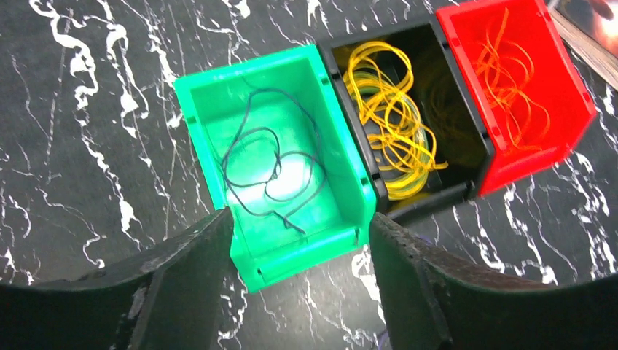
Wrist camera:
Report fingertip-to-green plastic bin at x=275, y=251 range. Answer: 15.4 centimeters.
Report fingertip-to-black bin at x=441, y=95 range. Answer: 22.8 centimeters.
